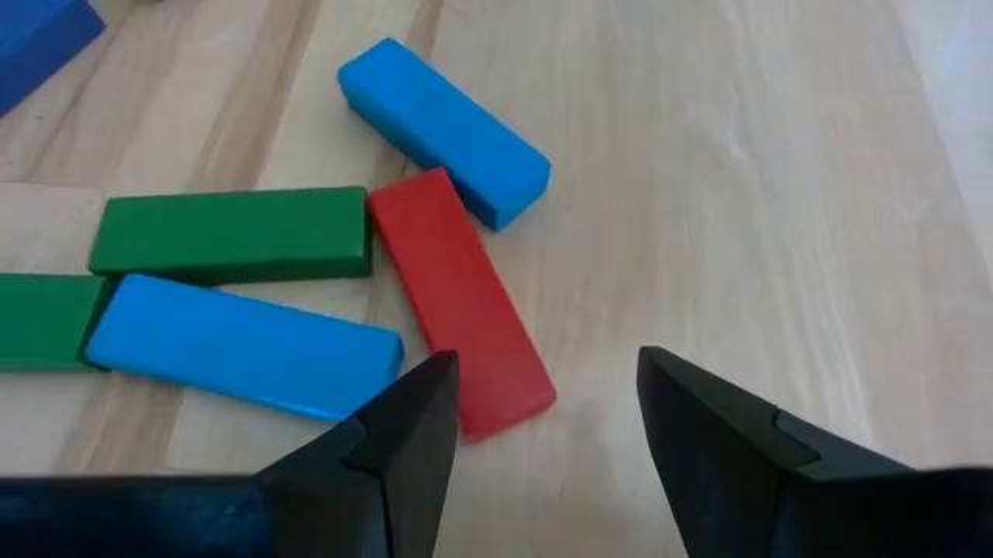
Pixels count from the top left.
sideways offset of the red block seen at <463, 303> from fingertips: left by 2 centimeters
